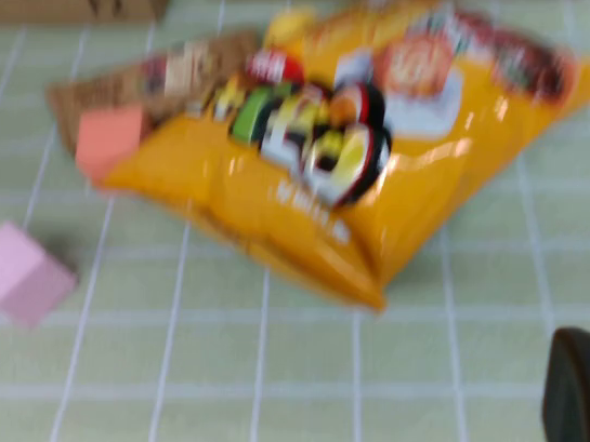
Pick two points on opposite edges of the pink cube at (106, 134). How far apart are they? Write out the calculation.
Physical size ≈ 4.7 cm
Edges: (76, 159), (141, 106)
Size in the image = √((141 - 76)² + (159 - 106)²) = 84 px
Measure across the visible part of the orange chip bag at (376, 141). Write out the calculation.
Physical size ≈ 12.7 cm
Edges: (283, 40), (446, 218)
Size in the image = √((446 - 283)² + (218 - 40)²) = 241 px
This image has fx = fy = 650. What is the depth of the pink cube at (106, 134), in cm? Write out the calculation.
Depth = focal length × physical size / size in the image = 650 × 4.7 / 84 = 36.4 cm
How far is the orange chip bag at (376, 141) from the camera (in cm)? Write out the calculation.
Depth = focal length × physical size / size in the image = 650 × 12.7 / 241 = 34.3 cm
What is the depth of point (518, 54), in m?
0.347
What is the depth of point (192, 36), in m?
0.468
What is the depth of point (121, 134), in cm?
37.2
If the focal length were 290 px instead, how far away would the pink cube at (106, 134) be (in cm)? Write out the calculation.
Depth = focal length × physical size / size in the image = 290 × 4.7 / 84 = 16.2 cm
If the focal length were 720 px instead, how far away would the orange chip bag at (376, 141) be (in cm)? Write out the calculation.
Depth = focal length × physical size / size in the image = 720 × 12.7 / 241 = 37.9 cm
